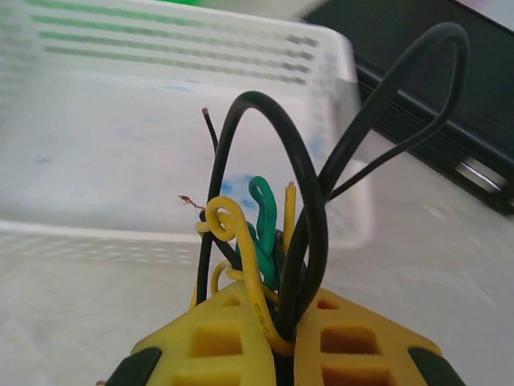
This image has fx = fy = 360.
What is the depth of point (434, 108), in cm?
32.2
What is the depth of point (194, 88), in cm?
36.6
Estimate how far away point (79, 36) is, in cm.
32.4
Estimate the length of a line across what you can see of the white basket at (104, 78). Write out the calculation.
Real size ≈ 21.3 cm
Opposite edges: (161, 262), (176, 5)
Apparent size = √((176 − 161)² + (262 − 5)²) = 257 px
